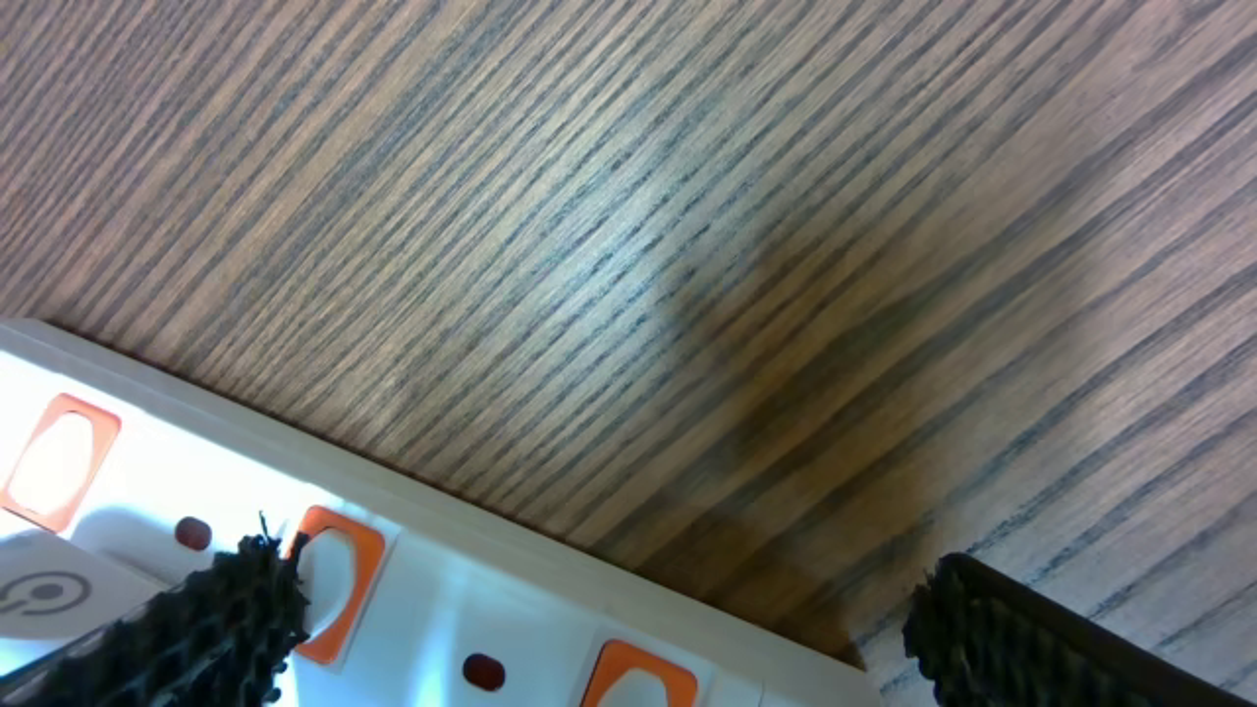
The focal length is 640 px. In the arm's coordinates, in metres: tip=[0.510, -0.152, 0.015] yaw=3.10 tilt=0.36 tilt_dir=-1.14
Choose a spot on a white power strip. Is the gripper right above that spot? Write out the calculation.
White power strip: pixel (478, 590)
Spot straight below the gripper: (641, 534)
Error right in the picture ≈ -0.023 m
Error up in the picture ≈ -0.003 m
Picture right, in the arm's axes = (cos(yaw), sin(yaw)) = (cos(3.10), sin(3.10)) = (-0.999, 0.042)
Picture up, in the arm's axes = (-sin(yaw), cos(yaw)) = (-0.042, -0.999)
Move = error right * picture right + error up * picture up = -0.023 * (-0.999, 0.042) + (-0.003) * (-0.042, -0.999) = (0.023, 0.002) m
Target = tip + move = (0.510, -0.152) + (0.023, 0.002) = (0.533, -0.150) m
Distance to move = sqrt(0.023^2 + 0.002^2) = 0.023 m
Lined up (within 0.02 m)? 0.023 >= 0.02, so no
